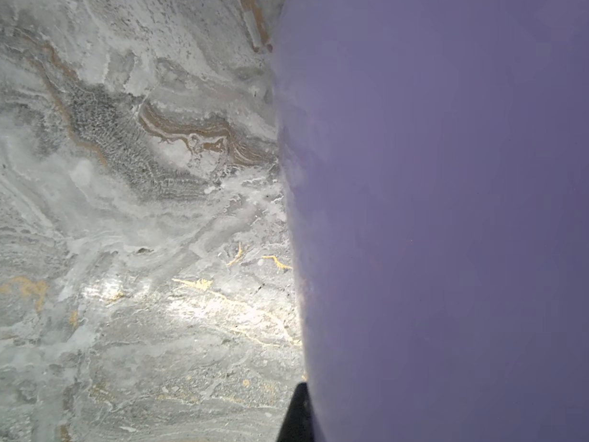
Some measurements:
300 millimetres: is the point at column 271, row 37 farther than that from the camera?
nope

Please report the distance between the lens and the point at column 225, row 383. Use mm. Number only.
262

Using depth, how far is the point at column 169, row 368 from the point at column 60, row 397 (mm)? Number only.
66

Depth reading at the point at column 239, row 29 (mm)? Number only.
197

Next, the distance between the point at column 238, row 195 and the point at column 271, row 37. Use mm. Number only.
95

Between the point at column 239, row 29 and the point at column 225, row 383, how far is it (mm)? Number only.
237

